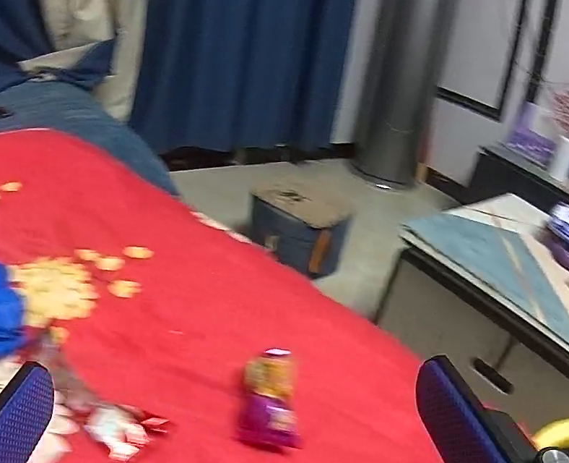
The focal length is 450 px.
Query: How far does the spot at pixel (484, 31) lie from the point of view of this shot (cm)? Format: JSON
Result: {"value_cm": 210.6}
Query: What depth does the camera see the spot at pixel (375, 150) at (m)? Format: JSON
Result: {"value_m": 2.424}
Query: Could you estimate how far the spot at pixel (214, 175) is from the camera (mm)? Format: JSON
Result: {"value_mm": 2090}
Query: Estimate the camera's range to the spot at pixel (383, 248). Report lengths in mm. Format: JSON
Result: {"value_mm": 1776}
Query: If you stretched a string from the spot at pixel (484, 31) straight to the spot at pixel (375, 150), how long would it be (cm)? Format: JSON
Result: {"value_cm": 94.8}
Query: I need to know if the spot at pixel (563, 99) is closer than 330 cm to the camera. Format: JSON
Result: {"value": true}
